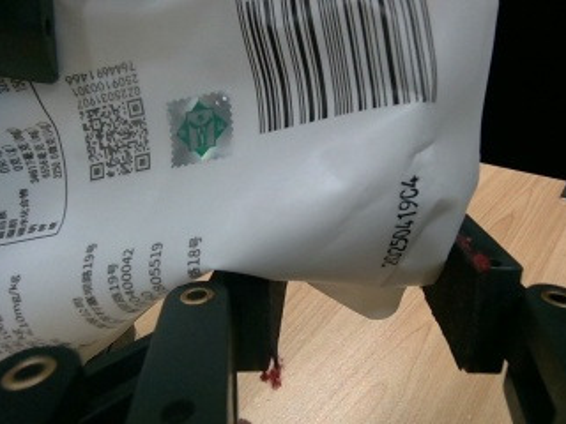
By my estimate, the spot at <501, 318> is 6.8 centimetres from the camera.
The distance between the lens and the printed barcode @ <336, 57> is 5.8 centimetres.
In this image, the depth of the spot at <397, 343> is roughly 20.8 centimetres.
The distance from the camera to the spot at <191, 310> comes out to 6.3 centimetres.
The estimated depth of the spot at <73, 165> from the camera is 7.1 centimetres.
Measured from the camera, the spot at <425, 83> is 5.6 centimetres away.
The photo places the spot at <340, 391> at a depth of 18.9 centimetres.
